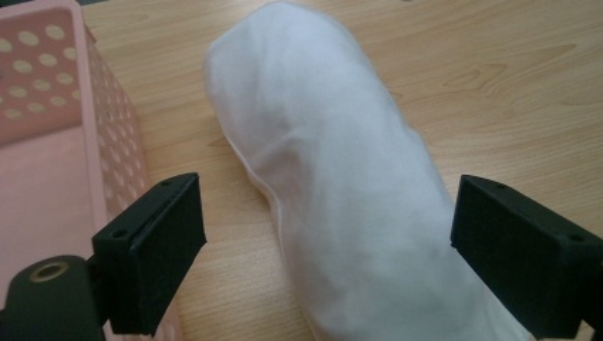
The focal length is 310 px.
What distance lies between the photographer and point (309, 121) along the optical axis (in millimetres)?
140

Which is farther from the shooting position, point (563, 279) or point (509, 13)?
point (509, 13)

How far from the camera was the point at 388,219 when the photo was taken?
11.2 cm

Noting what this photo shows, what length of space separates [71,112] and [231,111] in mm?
141

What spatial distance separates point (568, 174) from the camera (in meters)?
0.212

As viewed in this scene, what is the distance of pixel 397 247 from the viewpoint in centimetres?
10.8

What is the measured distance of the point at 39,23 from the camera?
18.1cm

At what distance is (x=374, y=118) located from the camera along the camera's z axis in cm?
13.1

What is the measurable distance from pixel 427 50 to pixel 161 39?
24.3 centimetres

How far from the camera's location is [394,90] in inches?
9.92

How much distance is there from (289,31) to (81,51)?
4.30 inches

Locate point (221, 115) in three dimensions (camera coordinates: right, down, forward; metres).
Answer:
(-0.050, -0.035, 0.193)

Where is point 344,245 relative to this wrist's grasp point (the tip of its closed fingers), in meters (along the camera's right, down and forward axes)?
(0.007, 0.020, 0.002)

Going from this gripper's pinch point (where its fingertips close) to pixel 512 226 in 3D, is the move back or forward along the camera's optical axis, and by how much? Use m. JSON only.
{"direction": "back", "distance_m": 0.041}

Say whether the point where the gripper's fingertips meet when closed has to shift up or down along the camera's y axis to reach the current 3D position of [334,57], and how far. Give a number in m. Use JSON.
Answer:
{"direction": "up", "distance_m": 0.065}

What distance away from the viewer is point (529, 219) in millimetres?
68

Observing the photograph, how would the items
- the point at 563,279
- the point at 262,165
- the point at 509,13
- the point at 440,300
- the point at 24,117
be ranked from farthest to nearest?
the point at 509,13 → the point at 24,117 → the point at 262,165 → the point at 440,300 → the point at 563,279

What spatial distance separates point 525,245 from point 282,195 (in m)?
0.115

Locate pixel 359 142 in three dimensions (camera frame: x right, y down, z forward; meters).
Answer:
(0.023, -0.011, 0.126)

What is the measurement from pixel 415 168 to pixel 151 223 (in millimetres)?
96

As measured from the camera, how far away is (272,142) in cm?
15.9

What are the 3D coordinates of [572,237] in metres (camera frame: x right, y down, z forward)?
(0.055, 0.014, 0.062)

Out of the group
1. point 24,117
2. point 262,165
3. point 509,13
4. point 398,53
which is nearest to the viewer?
point 262,165

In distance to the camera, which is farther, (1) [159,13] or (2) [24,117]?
(1) [159,13]

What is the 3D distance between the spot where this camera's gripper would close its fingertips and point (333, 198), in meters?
0.010

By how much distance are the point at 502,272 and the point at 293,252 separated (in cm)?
8.6
